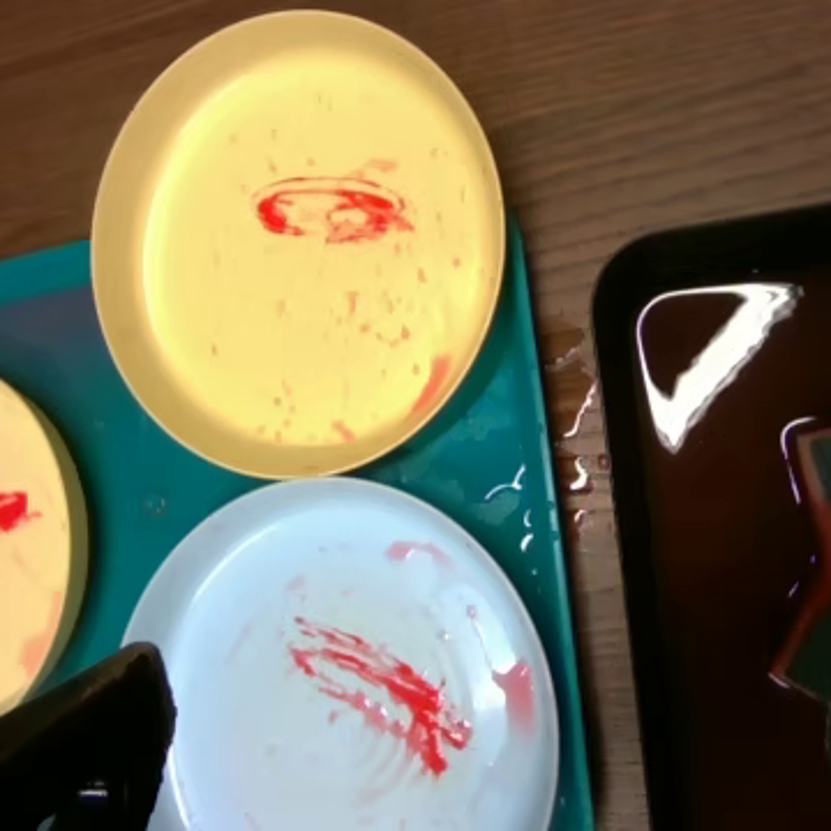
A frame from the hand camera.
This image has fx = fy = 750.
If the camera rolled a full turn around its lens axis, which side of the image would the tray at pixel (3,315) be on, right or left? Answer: Left
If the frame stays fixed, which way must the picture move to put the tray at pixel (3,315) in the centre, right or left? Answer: Right
